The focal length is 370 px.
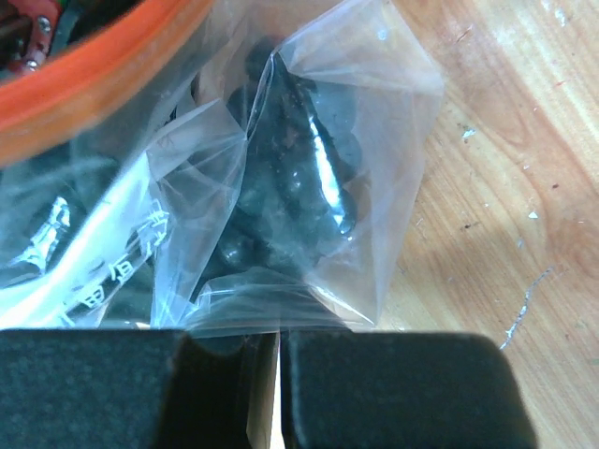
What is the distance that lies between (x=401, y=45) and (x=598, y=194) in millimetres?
67

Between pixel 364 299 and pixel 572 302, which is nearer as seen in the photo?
pixel 572 302

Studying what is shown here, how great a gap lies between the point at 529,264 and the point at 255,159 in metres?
0.091

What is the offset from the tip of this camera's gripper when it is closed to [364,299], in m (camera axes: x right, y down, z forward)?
(0.032, 0.010, -0.009)

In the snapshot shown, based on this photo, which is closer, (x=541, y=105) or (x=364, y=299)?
(x=541, y=105)

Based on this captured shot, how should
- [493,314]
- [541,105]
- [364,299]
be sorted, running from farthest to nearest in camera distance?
1. [364,299]
2. [493,314]
3. [541,105]

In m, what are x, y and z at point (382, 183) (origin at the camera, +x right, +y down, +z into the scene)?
(0.029, -0.013, 0.123)

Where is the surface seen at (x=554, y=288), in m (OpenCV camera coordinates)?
(0.075, 0.019, 0.105)

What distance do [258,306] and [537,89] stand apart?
9.2cm

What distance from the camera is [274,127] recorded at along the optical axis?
0.122 meters

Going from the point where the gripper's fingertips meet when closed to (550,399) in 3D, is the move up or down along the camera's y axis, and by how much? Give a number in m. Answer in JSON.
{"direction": "down", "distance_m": 0.037}

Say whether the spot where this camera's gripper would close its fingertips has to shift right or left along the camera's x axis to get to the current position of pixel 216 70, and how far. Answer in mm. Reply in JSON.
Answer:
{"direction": "left", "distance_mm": 20}

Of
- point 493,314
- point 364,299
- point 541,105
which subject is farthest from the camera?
point 364,299

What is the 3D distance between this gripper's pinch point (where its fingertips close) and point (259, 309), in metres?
0.056

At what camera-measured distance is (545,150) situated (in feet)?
0.315

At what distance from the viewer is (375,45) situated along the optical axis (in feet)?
0.367

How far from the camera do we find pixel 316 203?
12.2 centimetres

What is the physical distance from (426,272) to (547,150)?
52mm

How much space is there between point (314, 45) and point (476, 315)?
105 mm

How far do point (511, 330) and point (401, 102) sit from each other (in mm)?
81

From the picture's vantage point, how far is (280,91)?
121mm

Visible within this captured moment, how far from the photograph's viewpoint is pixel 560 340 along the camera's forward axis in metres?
0.108

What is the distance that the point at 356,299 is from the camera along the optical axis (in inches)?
5.51

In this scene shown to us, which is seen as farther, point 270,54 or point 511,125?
point 270,54

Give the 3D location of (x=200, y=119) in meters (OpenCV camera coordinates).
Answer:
(-0.031, -0.033, 0.117)

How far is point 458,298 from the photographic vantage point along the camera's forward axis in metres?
0.122

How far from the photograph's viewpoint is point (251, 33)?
0.410 ft
